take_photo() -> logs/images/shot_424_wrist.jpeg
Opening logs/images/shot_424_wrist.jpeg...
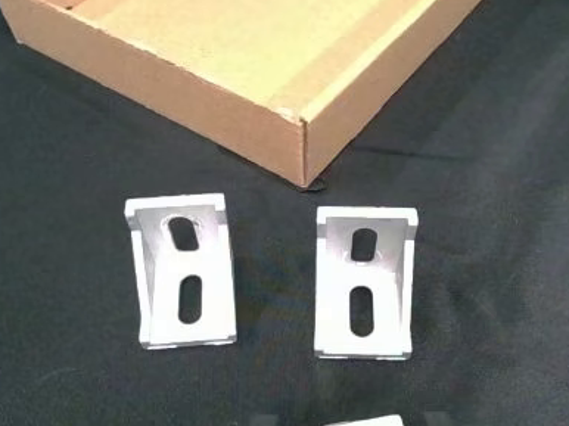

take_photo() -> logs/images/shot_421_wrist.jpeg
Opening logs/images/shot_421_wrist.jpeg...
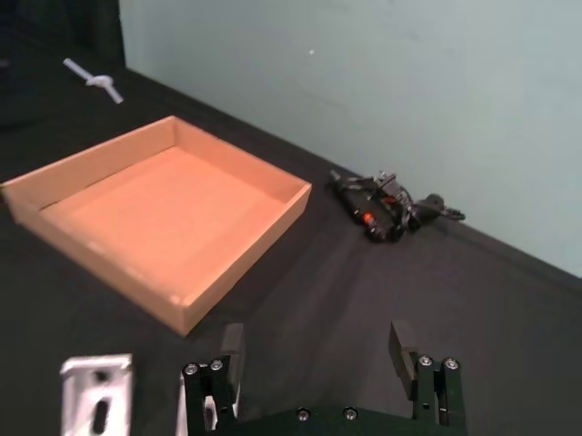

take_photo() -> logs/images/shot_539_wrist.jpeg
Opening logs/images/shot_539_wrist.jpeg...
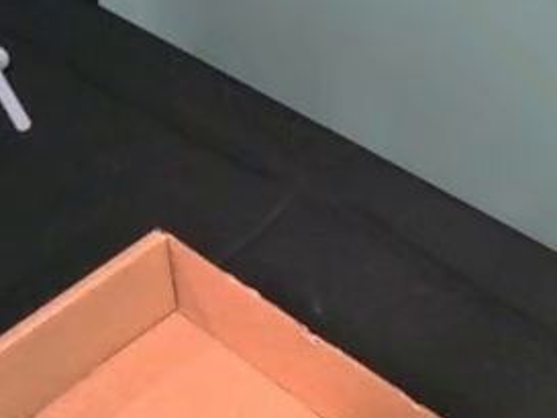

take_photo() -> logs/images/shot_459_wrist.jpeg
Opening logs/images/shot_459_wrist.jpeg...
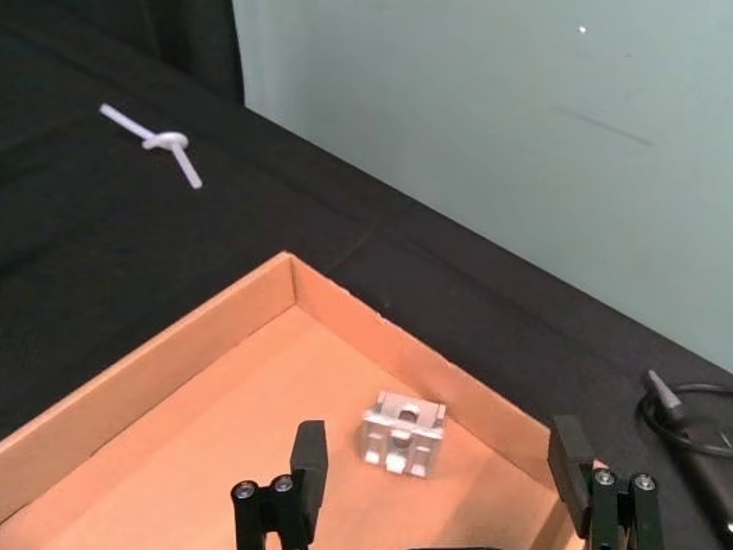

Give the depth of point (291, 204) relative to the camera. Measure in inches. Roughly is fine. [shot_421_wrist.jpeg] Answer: About 14 inches from the camera.
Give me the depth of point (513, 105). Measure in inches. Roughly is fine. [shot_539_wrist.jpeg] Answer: Point (513, 105) sits about 27 inches away.
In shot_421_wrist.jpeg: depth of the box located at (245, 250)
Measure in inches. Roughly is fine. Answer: I'd say 12 inches.
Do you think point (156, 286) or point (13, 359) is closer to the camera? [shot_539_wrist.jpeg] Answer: Should be point (13, 359).
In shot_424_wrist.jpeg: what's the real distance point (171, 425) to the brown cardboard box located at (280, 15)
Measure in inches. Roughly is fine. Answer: Roughly 10 inches.
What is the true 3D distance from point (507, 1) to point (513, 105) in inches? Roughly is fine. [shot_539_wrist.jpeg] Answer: approx 4 inches
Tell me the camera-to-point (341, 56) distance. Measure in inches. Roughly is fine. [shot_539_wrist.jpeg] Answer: About 31 inches.
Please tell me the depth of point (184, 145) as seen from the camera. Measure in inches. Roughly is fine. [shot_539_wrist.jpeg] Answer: I'd estimate 15 inches.
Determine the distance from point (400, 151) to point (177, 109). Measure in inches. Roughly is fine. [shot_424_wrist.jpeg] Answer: Around 4 inches, point to point.
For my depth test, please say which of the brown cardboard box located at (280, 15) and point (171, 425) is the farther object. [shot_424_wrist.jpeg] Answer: The brown cardboard box located at (280, 15), I'd say.
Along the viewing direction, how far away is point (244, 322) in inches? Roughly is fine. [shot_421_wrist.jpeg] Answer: 12 inches or so.
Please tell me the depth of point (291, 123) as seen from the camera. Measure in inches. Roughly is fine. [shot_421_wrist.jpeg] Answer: Depth: 34 inches.
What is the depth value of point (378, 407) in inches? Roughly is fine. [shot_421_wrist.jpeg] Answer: 11 inches.
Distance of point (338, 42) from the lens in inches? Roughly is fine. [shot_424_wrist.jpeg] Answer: 13 inches, roughly.
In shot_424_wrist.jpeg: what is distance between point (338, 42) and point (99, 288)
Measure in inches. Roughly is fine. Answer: Estimated: 7 inches.
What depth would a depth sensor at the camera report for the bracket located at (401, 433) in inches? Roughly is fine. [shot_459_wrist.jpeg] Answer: The bracket located at (401, 433) sits about 9 inches away.
